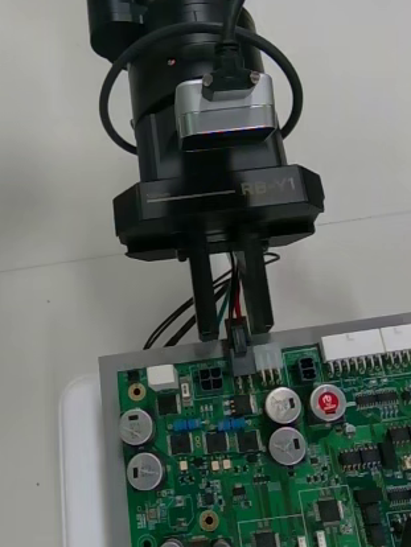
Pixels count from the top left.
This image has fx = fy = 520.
The plug seen at x=242, y=356 is less than 10 cm from camera, true?
Answer: No.
Which of these is closer to the viewer: pixel x=140, y=411 or pixel x=105, y=313?
Answer: Pixel x=140, y=411.
How far does the camera sit from pixel x=338, y=428?
Answer: 27 cm.
what is distance between the plug seen at x=242, y=356 and pixel x=132, y=374
Answer: 6 cm.
Which one is less deep in the scene, pixel x=74, y=112 or pixel x=188, y=19?
Answer: Pixel x=188, y=19.
Which one is deeper in the image, pixel x=132, y=374 or pixel x=69, y=478?
Answer: Pixel x=69, y=478.
Using depth, how far is pixel x=69, y=478 from pixel x=105, y=313?
Answer: 14 cm.
